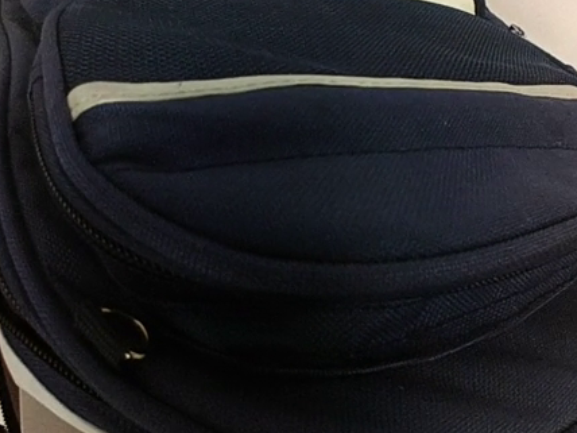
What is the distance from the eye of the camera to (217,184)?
0.10 metres

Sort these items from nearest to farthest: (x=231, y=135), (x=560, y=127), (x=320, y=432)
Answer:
(x=320, y=432) < (x=231, y=135) < (x=560, y=127)

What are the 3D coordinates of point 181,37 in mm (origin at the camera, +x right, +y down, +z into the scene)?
(-29, -48, 116)

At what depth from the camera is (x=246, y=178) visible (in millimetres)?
98

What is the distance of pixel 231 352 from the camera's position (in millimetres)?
88

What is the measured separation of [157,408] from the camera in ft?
0.27

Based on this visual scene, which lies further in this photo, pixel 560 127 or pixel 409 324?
pixel 560 127

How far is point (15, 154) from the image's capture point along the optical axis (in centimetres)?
10.4

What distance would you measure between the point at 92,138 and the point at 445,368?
0.09 metres

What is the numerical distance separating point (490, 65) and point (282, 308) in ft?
0.34

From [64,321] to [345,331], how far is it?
58 millimetres

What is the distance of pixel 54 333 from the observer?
8.6 cm

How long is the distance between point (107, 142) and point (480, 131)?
0.307 feet

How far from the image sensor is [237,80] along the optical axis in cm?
11.0

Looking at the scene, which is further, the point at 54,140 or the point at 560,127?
the point at 560,127

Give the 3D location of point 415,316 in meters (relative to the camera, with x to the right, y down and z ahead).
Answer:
(0.026, 0.021, 0.092)

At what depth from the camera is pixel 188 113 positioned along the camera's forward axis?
0.334ft

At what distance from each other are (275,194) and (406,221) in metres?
0.03

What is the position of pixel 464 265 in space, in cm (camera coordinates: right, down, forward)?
(3.7, 1.0, 9.3)

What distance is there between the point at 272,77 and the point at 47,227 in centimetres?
6.4

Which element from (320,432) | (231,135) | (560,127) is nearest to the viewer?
(320,432)

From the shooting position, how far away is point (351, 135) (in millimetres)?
107

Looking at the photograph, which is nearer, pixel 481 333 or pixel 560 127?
pixel 481 333
